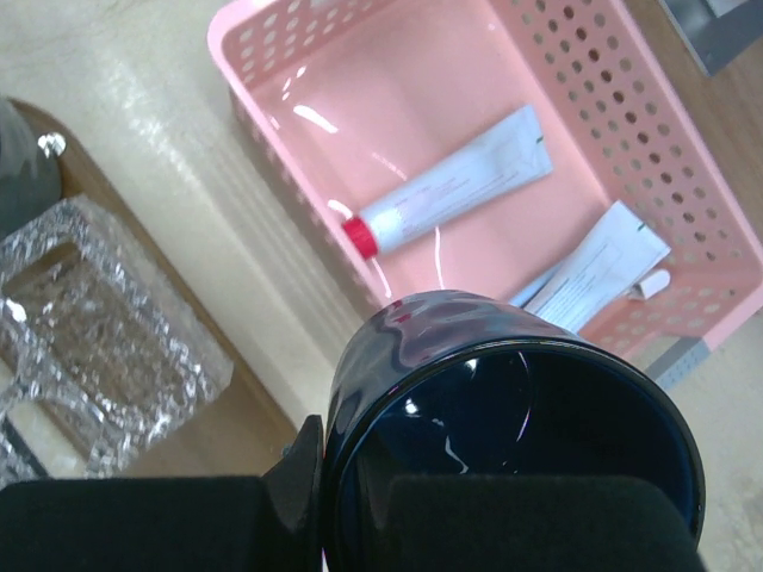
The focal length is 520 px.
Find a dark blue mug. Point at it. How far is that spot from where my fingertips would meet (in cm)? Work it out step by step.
Where the fingertips would meet: at (342, 420), depth ≈ 14.6 cm
Dark blue mug: at (476, 392), depth ≈ 17.4 cm
Ahead = object depth - fingertip depth = 17.4 - 14.6 = 2.8 cm
Right of the fingertips ≈ 4.5 cm
Down from the fingertips ≈ -0.2 cm
Total distance = √(ahead² + right² + down²) = √(2.8² + 4.5² + (-0.2)²) = 5.3 cm
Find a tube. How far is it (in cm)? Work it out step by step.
Position in the image: (503, 160)
Opposite edges: (436, 165), (463, 213)
Size in pixels = √((463 - 436)² + (213 - 165)²) = 55 px
Physical size ≈ 3.5 cm
Distance from the camera = focal length × physical size / size in pixels = 520 × 3.5 / 55 = 33.1 cm
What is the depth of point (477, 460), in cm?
17.2
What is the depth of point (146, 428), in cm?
21.1
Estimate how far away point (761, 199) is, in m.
0.39
